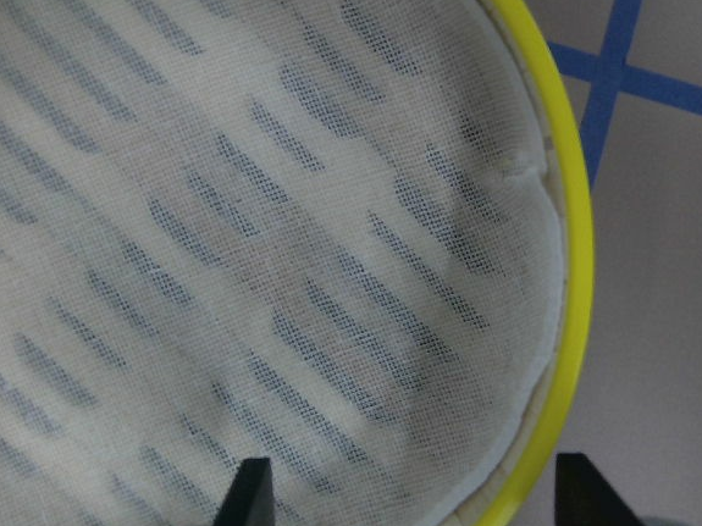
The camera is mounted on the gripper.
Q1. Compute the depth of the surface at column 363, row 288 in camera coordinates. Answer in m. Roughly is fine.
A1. Roughly 0.17 metres from the viewpoint.

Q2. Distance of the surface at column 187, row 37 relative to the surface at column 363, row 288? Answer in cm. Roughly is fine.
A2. Looks like 9 centimetres.

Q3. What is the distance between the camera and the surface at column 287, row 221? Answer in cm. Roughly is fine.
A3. Roughly 17 centimetres from the viewpoint.

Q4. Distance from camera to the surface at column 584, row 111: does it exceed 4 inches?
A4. Yes

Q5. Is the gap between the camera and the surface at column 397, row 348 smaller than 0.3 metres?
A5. Yes

